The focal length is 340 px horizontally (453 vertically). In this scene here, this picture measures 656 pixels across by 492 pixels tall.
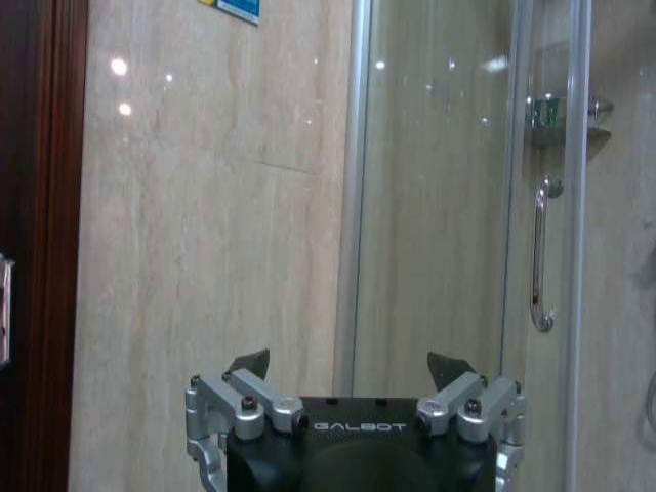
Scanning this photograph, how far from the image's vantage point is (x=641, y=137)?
38.01 inches

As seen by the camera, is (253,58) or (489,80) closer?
(489,80)

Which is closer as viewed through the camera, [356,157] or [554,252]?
[554,252]

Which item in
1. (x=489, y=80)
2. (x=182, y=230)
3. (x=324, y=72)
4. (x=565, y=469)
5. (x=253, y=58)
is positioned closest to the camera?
(x=565, y=469)

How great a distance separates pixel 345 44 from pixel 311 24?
91 millimetres

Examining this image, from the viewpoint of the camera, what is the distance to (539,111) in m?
0.448

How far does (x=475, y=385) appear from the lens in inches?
5.39

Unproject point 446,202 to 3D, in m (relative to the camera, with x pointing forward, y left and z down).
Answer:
(0.554, -0.188, -0.057)

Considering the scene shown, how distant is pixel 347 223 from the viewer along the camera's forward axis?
0.739 meters

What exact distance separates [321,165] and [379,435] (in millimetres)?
641

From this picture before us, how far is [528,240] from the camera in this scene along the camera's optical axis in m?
0.440

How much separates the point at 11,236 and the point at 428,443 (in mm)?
701

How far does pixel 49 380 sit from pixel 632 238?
1383mm

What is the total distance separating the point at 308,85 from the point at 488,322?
1.628 ft

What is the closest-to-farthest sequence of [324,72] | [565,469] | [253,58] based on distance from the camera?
1. [565,469]
2. [253,58]
3. [324,72]

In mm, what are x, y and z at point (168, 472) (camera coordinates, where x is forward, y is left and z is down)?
(585, 294, 300)

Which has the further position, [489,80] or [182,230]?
[182,230]

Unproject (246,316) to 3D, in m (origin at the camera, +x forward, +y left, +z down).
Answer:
(0.648, 0.170, 0.100)

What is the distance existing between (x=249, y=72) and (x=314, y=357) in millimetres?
459

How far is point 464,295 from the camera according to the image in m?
0.512

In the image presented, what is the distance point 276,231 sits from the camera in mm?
675

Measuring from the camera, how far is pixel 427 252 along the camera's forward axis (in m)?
0.580

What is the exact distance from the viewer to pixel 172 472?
0.589 metres
